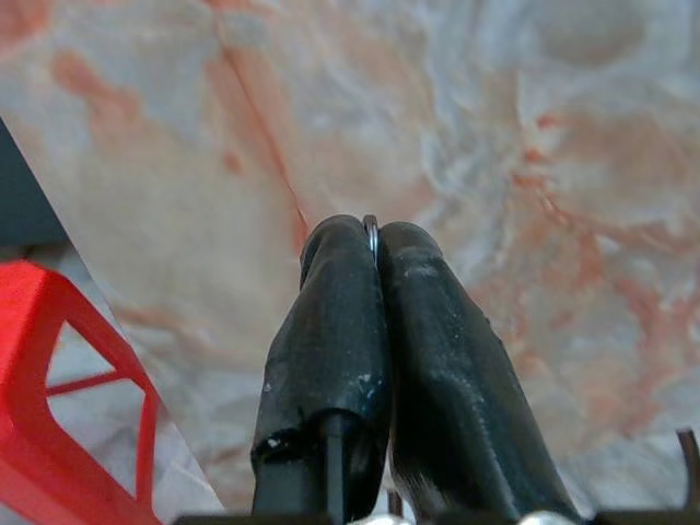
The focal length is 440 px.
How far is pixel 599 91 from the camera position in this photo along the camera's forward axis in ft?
0.805

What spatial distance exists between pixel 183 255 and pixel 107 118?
0.280 ft

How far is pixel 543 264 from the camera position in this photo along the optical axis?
1.022ft

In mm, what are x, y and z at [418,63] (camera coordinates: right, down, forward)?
(37, -98, 224)

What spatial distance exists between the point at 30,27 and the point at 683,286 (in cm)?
45.3

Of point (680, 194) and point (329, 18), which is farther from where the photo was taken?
point (680, 194)

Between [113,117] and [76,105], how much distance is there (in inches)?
0.65

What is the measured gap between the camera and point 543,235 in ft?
0.975

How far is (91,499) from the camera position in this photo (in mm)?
539

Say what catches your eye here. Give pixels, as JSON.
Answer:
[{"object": "thin metal ring", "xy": [371, 228]}]

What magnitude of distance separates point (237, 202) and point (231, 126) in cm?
4.4

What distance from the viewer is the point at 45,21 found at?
7.56 inches

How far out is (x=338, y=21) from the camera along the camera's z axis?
20.9cm

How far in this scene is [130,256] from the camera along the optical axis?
26.0cm

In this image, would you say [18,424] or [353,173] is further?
[18,424]

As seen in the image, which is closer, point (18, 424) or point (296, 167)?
point (296, 167)

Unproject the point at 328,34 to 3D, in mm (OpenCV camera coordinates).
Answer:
(-9, -107, 211)

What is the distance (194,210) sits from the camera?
25.0 cm
